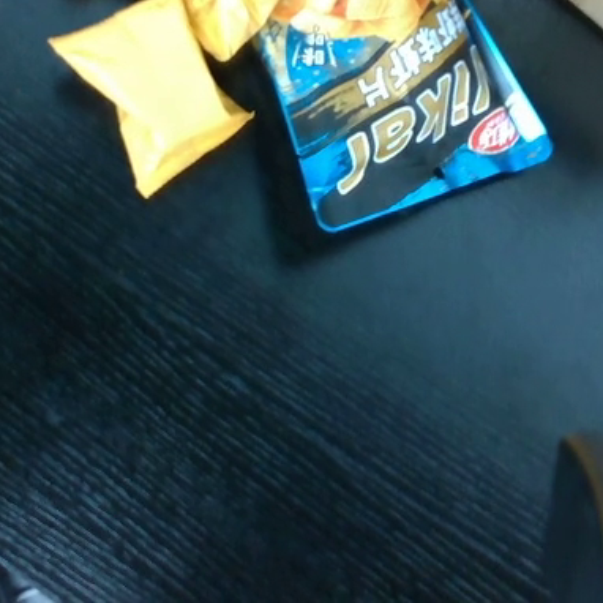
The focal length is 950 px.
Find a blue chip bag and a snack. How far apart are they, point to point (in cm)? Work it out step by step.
Blue chip bag: pixel (406, 106), depth ≈ 47.3 cm
Snack: pixel (174, 112), depth ≈ 47.8 cm
Difference across the image ≈ 11.5 cm
Depth difference = 47.8 - 47.3 = 0.5 cm
Distance = √(difference across the image² + depth difference²) = √(11.5² + 0.5²) = 11.5 cm
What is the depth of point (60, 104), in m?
0.492
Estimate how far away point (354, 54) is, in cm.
48.8
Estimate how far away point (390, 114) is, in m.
0.471
